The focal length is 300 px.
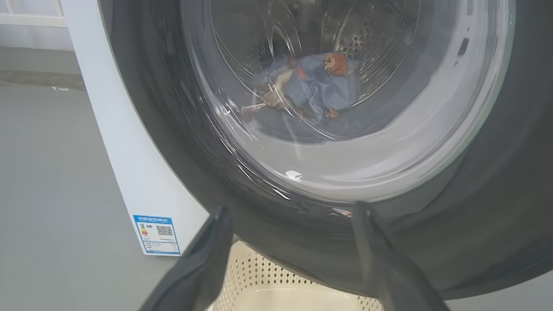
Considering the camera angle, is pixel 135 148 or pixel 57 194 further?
pixel 57 194

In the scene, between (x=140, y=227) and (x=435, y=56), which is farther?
(x=140, y=227)

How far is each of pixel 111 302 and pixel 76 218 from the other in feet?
0.782

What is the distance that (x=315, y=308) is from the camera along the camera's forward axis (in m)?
0.530

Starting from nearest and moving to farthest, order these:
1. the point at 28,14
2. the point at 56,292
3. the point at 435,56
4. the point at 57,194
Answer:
the point at 435,56 < the point at 56,292 < the point at 57,194 < the point at 28,14

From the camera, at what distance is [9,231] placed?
625 mm

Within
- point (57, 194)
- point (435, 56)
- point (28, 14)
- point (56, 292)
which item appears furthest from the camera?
point (28, 14)

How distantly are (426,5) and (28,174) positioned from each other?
2.964 ft

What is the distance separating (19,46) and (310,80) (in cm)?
116.5

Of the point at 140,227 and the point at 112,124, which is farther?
the point at 140,227

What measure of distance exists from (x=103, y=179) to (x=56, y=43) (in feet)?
2.066

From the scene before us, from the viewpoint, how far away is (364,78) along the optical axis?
44.2 cm

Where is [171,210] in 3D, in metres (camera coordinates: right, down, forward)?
(-0.174, 0.093, 0.508)

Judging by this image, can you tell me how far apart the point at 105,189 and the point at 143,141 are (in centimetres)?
37.0

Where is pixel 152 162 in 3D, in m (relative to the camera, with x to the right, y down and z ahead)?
(-0.180, 0.011, 0.450)

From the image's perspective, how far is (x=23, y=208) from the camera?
675 mm

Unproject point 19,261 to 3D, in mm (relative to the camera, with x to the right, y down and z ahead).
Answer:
(-483, 201, 574)

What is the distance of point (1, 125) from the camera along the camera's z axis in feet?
2.818

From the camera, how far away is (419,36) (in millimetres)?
370

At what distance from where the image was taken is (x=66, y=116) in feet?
2.961

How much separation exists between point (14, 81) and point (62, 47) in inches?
7.23

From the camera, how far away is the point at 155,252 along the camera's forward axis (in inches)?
22.54

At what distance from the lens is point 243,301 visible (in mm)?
531
